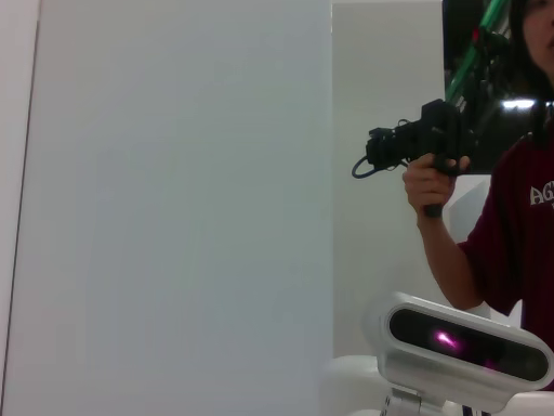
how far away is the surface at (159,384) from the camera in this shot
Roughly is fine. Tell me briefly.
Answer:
The range from the camera to the surface at (159,384) is 78 centimeters.
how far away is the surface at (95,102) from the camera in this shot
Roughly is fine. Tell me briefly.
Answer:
The range from the camera to the surface at (95,102) is 86 centimeters.
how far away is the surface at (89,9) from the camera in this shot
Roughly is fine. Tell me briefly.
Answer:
The range from the camera to the surface at (89,9) is 89 centimeters.
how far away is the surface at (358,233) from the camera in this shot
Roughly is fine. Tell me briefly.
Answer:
The range from the camera to the surface at (358,233) is 191 centimeters.
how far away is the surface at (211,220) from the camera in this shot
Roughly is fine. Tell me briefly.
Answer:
The range from the camera to the surface at (211,220) is 83 centimeters.
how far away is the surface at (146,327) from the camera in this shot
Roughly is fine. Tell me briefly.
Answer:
The range from the camera to the surface at (146,327) is 79 centimeters.
